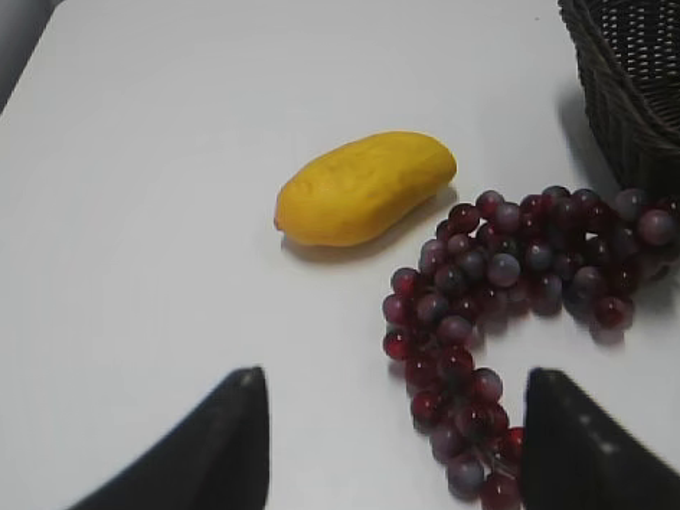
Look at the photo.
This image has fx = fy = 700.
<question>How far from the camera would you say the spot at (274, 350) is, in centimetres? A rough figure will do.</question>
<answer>Approximately 41 centimetres</answer>
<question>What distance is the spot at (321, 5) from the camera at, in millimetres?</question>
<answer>Approximately 661 millimetres</answer>
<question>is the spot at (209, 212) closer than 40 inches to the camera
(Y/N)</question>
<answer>Y</answer>
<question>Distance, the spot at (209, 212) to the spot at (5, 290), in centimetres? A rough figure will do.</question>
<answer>Approximately 13 centimetres</answer>
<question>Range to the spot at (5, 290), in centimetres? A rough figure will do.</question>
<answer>Approximately 44 centimetres</answer>
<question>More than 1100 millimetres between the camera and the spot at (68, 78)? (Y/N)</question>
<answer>N</answer>
